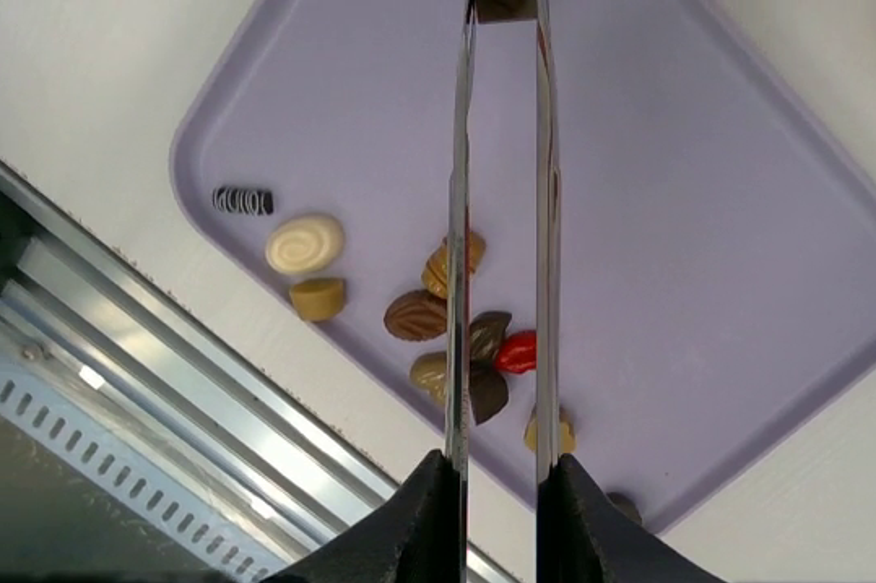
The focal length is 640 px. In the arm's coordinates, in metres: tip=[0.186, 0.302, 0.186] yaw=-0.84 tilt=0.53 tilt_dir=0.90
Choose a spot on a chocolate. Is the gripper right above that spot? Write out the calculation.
Chocolate: at (416, 319)
Where the gripper would land: (544, 304)
Gap right in the image ≈ -0.060 m
Gap up in the image ≈ -0.005 m
Image right, in the arm's axes = (cos(yaw), sin(yaw)) = (cos(-0.84), sin(-0.84)) = (0.667, -0.745)
Image up, in the arm's axes = (-sin(yaw), cos(yaw)) = (0.745, 0.667)
Move = gap right * image right + gap up * image up = -0.060 * (0.667, -0.745) + (-0.005) * (0.745, 0.667) = (-0.044, 0.041) m
Goal = tip + move = (0.186, 0.302) + (-0.044, 0.041) = (0.142, 0.343) m
Length of the move = sqrt((-0.044)^2 + 0.041^2) = 0.060 m
Lined up (within 0.02 m)? 0.060 >= 0.02, so no
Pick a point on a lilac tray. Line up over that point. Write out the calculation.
Lilac tray: at (741, 275)
Where the gripper would land: (544, 304)
Gap right in the image ≈ 0.092 m
Gap up in the image ≈ 0.016 m
Image right, in the arm's axes = (cos(yaw), sin(yaw)) = (cos(-0.84), sin(-0.84)) = (0.667, -0.745)
Image up, in the arm's axes = (-sin(yaw), cos(yaw)) = (0.745, 0.667)
Move = gap right * image right + gap up * image up = 0.092 * (0.667, -0.745) + 0.016 * (0.745, 0.667) = (0.073, -0.058) m
Goal = tip + move = (0.186, 0.302) + (0.073, -0.058) = (0.259, 0.244) m
Length of the move = sqrt(0.073^2 + (-0.058)^2) = 0.093 m
Already lined up (within 0.02 m)? 0.093 >= 0.02, so no
